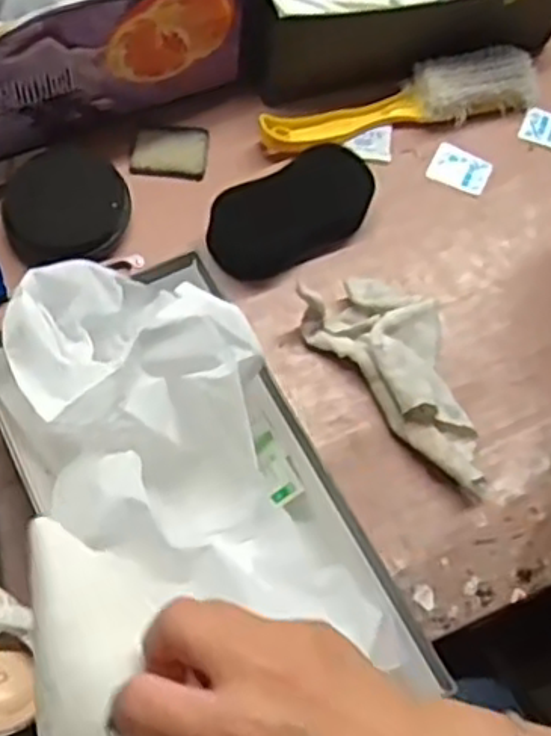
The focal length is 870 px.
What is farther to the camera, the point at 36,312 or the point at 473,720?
the point at 36,312

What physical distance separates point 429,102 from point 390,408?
0.256 meters

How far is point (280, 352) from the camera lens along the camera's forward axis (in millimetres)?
623

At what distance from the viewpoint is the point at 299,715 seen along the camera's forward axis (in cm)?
31.6

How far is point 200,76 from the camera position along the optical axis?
679 millimetres

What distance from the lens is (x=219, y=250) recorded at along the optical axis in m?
0.643

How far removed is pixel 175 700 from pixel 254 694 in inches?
1.13

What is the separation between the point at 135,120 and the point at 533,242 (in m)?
0.327

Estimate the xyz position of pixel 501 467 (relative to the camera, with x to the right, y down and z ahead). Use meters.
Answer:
(0.151, 0.066, 0.604)

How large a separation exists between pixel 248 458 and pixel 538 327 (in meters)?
0.251

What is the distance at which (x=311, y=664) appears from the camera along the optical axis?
13.02 inches

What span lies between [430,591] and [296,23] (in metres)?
0.476

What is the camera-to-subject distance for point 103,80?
630 mm

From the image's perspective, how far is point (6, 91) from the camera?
595 mm

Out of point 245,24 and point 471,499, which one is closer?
point 471,499

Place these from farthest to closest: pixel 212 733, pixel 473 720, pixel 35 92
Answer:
pixel 35 92 > pixel 473 720 > pixel 212 733

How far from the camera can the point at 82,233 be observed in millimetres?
613

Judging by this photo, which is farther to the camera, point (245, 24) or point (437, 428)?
point (245, 24)

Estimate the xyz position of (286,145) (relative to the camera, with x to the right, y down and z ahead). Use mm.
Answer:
(8, -174, 677)

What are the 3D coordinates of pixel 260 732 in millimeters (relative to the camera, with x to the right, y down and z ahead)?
(-6, 127, 312)

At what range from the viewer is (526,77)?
70.6cm

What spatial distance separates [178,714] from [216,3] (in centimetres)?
48.9

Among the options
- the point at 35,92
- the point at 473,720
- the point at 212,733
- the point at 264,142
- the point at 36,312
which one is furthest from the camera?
the point at 264,142
